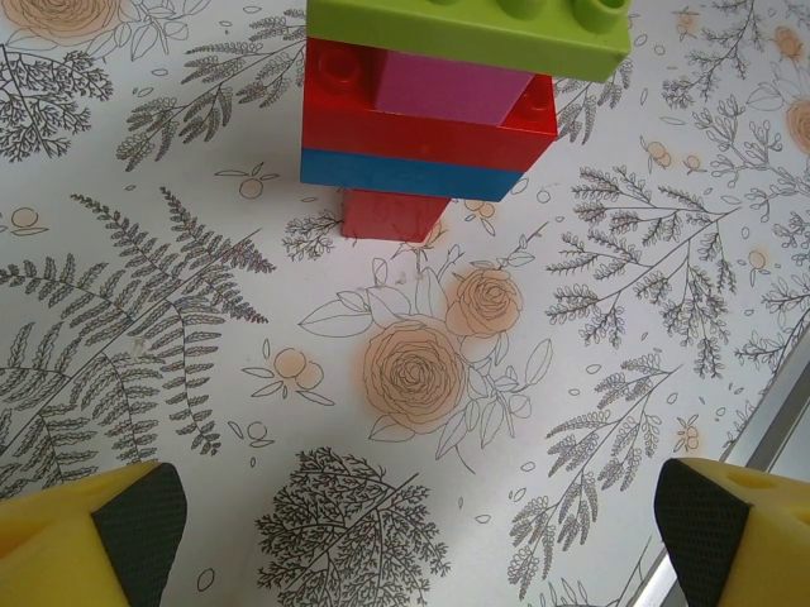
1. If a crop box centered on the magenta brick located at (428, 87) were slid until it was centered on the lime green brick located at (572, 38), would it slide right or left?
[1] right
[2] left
1
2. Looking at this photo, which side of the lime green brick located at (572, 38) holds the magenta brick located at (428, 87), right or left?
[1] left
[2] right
1
